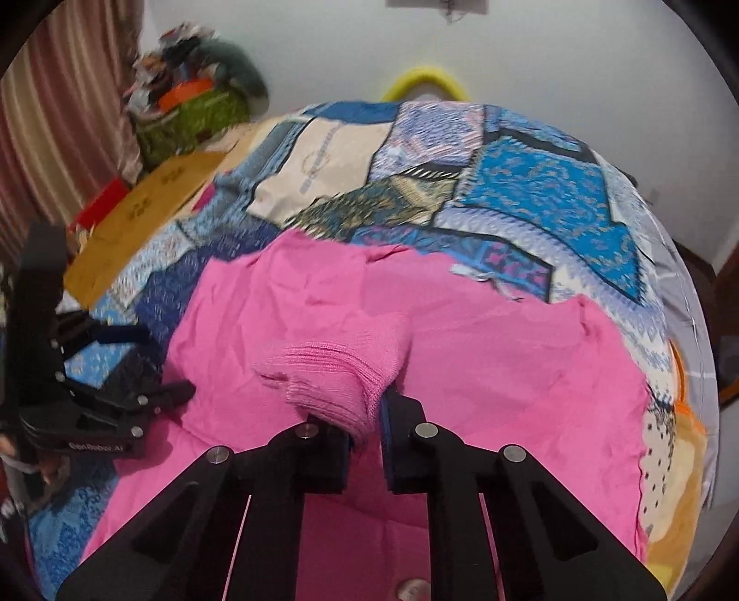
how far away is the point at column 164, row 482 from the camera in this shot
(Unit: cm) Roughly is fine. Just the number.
11

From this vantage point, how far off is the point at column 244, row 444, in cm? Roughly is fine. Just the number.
14

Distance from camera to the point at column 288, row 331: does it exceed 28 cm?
no

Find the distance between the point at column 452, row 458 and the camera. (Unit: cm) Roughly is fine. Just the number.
6

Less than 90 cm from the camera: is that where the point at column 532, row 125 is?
yes

